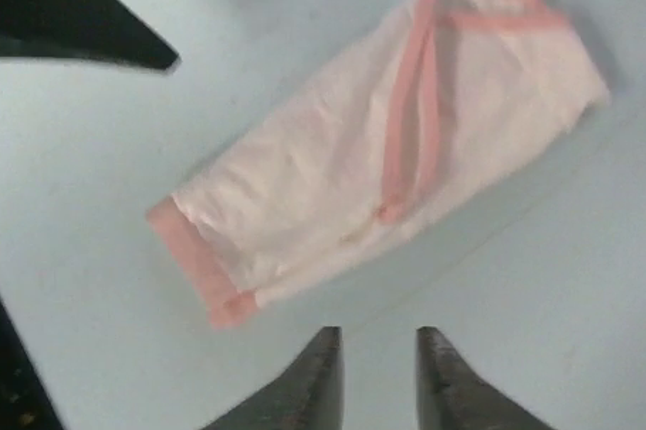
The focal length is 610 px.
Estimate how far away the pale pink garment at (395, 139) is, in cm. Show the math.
Physical size ≈ 22.2 cm
Edge pixels: (202, 297), (554, 10)
Size in the image = sqrt((554 - 202)^2 + (297 - 10)^2) = 454 px
Distance = focal length * physical size / size in the image = 610 * 22.2 / 454 = 29.8 cm
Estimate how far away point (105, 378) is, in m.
0.307
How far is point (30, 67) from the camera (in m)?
0.332
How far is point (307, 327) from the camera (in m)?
0.299
